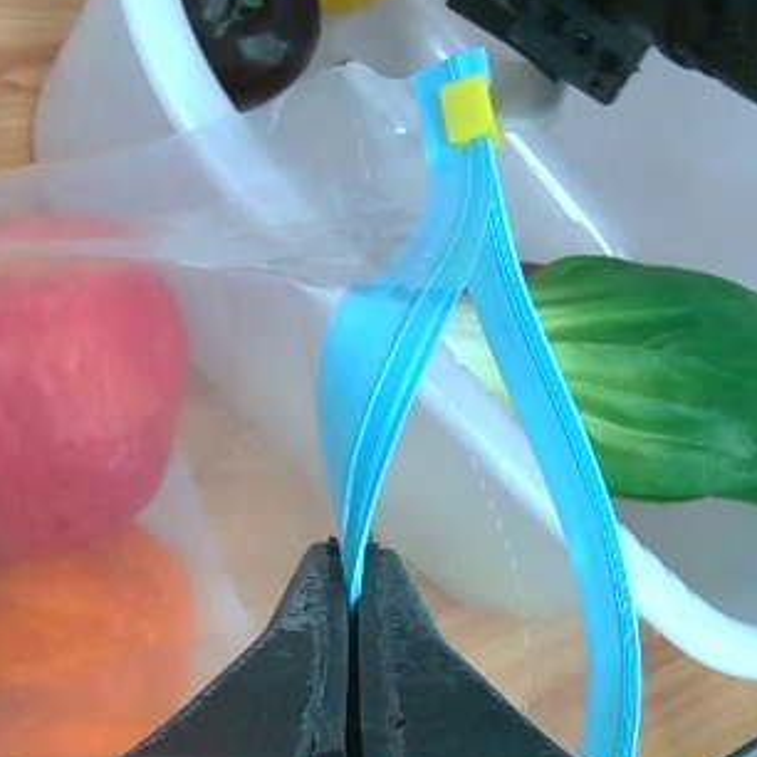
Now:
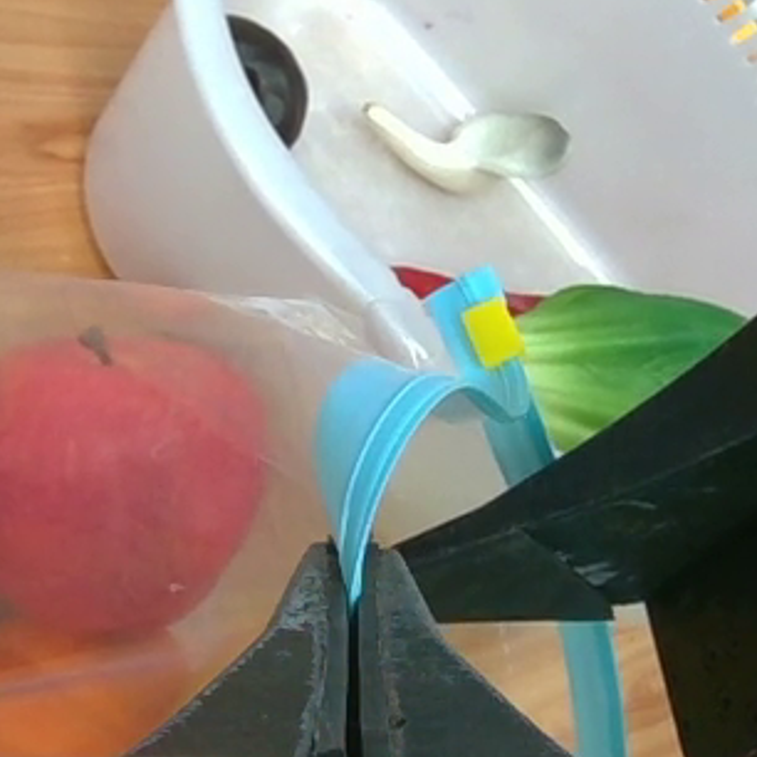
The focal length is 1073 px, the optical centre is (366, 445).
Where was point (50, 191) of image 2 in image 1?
[14, 125]
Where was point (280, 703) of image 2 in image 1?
on the gripper
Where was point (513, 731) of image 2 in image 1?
on the gripper
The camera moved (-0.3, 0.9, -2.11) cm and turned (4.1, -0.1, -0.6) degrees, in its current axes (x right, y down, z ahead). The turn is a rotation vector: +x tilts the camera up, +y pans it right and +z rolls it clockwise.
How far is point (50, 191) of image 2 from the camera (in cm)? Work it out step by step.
Same point in image 1: (14, 125)
Lens distortion: small
Corrected for the turn = (14, 125) rotated by (-4.1, 0.1, 0.6) degrees = (25, 204)
Disparity in x = 25 - 50 = -25 px
Pixels from centre = 25 - 366 = -341 px
Depth = (focal length * move right - pixels from centre * move ahead) / disparity = (1073 * (-0.3) - (-341) * (-2.11)) / (-25) = (-321.9 - 719.51) / (-25) = -1041.41 / (-25) = 41.7 cm
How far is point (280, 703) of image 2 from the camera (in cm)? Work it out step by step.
Same point in image 1: it moves with the camera, so can't triangulate
Estimated depth ≈ 9.2 cm
